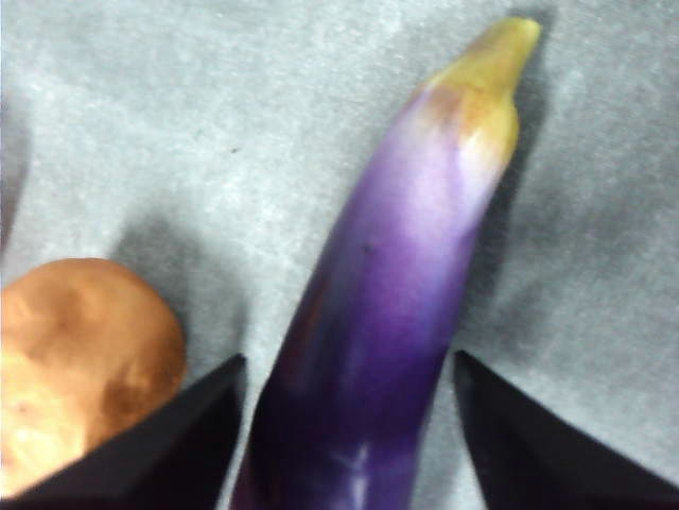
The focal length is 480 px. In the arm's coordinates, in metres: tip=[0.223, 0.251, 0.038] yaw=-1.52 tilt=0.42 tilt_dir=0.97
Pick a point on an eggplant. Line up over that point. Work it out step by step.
Eggplant: at (345, 398)
Going straight down, the gripper lands at: (351, 368)
Error right in the image ≈ 0.009 m
Error up in the image ≈ 0.006 m (measured in the arm's xy plane; from this camera angle, the point appears below the landing spot)
Image right, in the arm's axes = (cos(yaw), sin(yaw)) = (cos(-1.52), sin(-1.52)) = (0.051, -0.999)
Image up, in the arm's axes = (-sin(yaw), cos(yaw)) = (0.999, 0.051)
Move = error right * image right + error up * image up = 0.009 * (0.051, -0.999) + 0.006 * (0.999, 0.051) = (0.006, -0.009) m
New position = tip + move = (0.223, 0.251) + (0.006, -0.009) = (0.229, 0.242) m
Distance to move = sqrt(0.006^2 + (-0.009)^2) = 0.011 m
Lined up already (within 0.02 m)? 0.011 < 0.02, so yes
